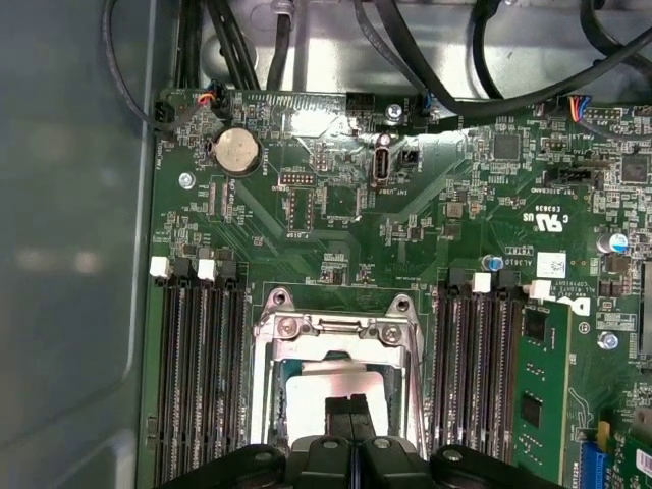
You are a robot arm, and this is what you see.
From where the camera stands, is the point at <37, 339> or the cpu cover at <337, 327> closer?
point at <37, 339>
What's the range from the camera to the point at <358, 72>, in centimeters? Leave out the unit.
20.1
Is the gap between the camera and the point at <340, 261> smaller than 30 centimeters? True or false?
True.
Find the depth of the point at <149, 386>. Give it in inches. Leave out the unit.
7.3
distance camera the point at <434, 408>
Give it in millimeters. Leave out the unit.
180
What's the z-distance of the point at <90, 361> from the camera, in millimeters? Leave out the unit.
152
